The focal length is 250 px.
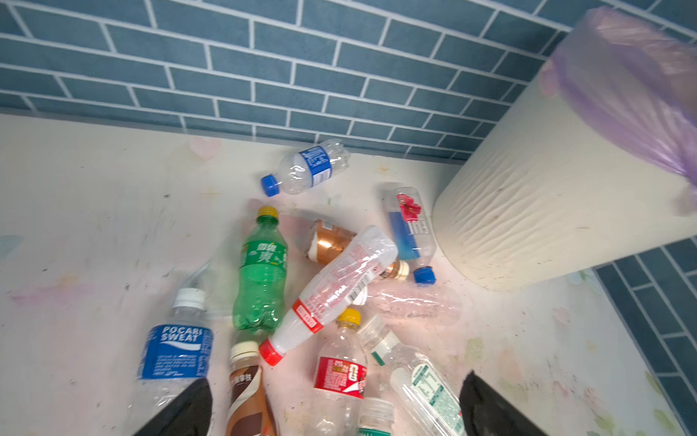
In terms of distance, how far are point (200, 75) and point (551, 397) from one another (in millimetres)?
730

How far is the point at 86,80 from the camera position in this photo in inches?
14.98

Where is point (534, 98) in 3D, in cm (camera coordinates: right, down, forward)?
(22.3, -13.3, 33.3)

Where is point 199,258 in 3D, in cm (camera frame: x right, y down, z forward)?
(-21.1, 5.3, 34.3)

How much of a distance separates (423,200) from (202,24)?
44.7 centimetres

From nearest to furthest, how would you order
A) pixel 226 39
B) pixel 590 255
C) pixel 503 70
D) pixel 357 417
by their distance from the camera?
pixel 357 417
pixel 590 255
pixel 226 39
pixel 503 70

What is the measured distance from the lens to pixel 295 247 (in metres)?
0.395

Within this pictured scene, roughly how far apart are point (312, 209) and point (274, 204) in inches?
2.50

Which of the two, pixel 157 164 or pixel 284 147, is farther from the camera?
pixel 284 147

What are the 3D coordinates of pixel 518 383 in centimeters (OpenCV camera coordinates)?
(26.7, 24.4, 39.5)

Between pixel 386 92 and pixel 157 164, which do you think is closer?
pixel 157 164

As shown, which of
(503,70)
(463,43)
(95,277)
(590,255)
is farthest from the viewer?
(503,70)

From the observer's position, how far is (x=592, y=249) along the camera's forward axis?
0.323m

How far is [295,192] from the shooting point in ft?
1.447

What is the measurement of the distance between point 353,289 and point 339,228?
0.092 m

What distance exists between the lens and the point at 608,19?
0.311 metres

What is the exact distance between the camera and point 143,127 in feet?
1.397

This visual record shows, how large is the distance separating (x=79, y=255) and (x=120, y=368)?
0.149m

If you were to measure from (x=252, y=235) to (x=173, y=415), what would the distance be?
0.270m

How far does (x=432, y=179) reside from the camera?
0.572 meters

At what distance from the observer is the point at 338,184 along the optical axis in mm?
487

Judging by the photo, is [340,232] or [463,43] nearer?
[340,232]

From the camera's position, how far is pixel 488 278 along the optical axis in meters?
0.443
